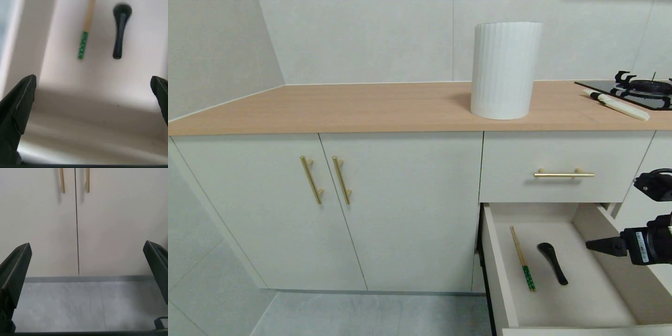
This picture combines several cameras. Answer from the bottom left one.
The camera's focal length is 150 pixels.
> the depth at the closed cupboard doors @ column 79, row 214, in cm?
Close to 58.3cm.
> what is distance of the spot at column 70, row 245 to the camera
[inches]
I'd say 26.8in.
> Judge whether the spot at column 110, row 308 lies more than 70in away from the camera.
no
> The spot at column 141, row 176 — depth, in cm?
Its depth is about 50.1cm.
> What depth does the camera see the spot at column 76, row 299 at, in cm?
Depth: 84.6cm.
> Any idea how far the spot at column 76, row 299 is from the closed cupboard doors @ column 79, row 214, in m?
Around 0.485m, point to point.
